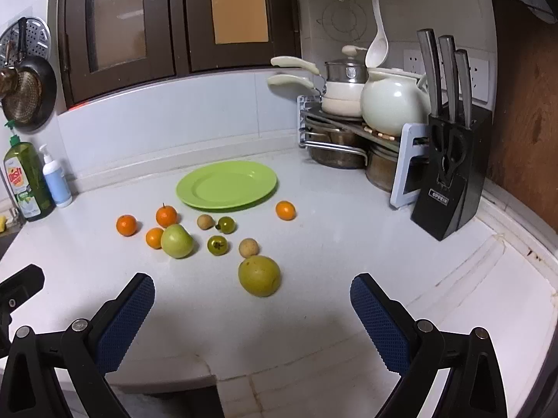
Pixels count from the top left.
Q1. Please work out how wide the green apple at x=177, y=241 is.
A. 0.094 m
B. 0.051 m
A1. B.

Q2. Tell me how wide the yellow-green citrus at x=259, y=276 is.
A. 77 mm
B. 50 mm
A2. B.

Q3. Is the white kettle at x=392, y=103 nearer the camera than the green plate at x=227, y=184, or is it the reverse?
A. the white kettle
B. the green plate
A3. A.

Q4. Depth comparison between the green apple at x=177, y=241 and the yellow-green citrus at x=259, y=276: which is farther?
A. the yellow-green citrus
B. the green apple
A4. B.

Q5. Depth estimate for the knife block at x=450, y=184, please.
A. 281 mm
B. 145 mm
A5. A.

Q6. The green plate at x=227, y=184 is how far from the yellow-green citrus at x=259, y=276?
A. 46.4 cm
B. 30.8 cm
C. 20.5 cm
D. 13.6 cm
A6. B.

